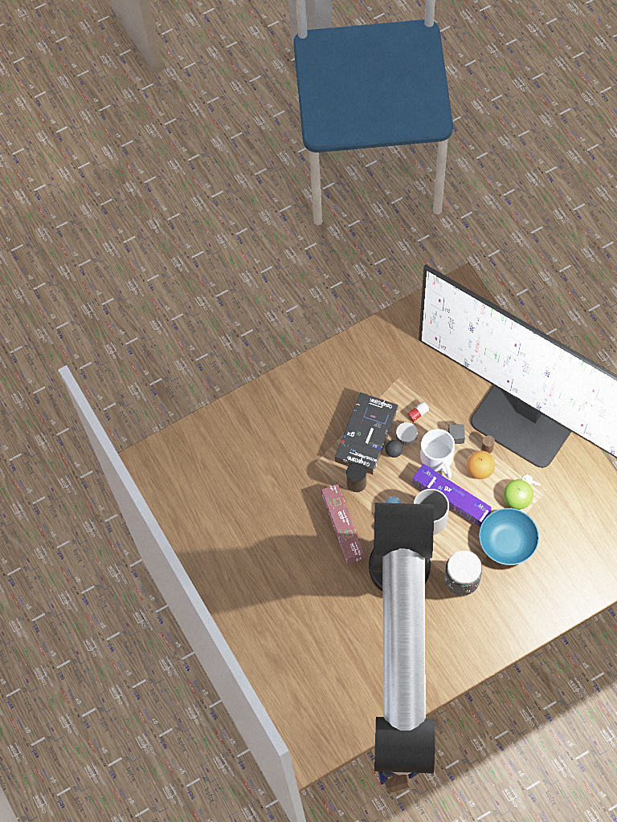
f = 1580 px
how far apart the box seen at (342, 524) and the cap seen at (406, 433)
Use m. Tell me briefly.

Looks like 0.28 m.

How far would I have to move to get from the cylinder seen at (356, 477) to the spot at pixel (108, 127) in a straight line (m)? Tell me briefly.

Roughly 1.98 m in a straight line.

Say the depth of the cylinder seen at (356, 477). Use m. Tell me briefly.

Estimated at 3.70 m.

